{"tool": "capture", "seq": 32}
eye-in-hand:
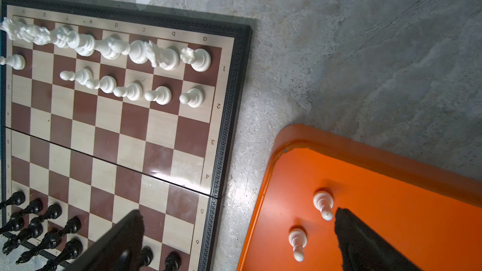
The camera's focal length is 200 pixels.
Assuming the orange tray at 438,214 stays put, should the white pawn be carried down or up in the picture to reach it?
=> Down
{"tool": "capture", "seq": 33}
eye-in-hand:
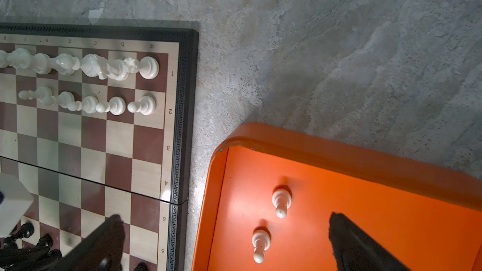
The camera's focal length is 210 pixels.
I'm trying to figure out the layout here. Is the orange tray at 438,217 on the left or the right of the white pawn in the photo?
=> Right
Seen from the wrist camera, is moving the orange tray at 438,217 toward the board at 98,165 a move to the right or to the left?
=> Left
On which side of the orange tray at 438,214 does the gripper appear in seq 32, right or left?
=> Left
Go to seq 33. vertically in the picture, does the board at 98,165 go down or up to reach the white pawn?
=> Up
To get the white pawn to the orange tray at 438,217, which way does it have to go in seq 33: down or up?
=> Down
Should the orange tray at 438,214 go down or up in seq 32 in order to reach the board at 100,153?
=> Up
